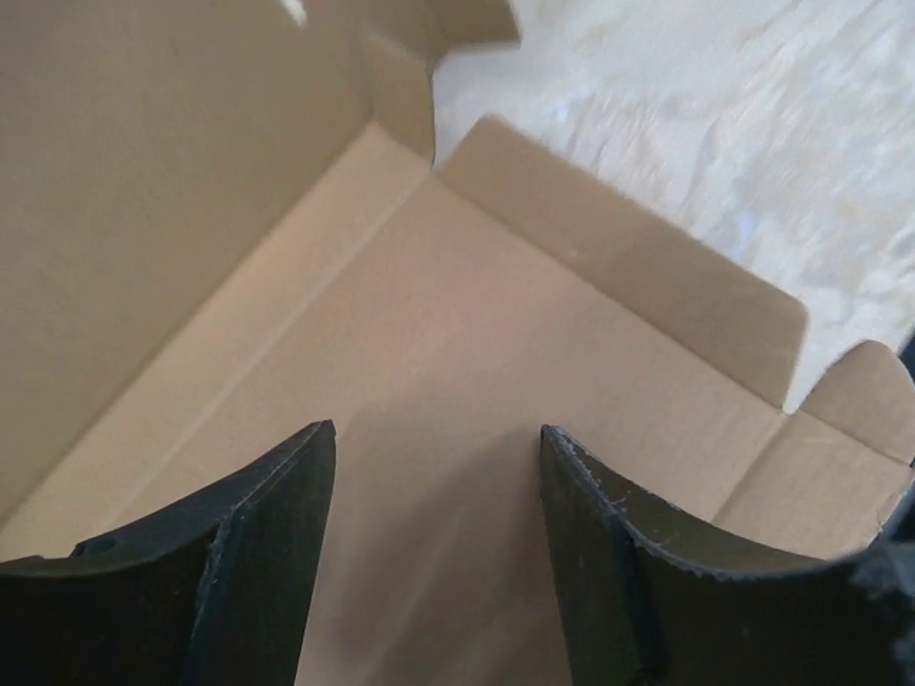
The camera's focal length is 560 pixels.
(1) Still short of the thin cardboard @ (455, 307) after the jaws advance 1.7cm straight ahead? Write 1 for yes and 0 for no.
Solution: 1
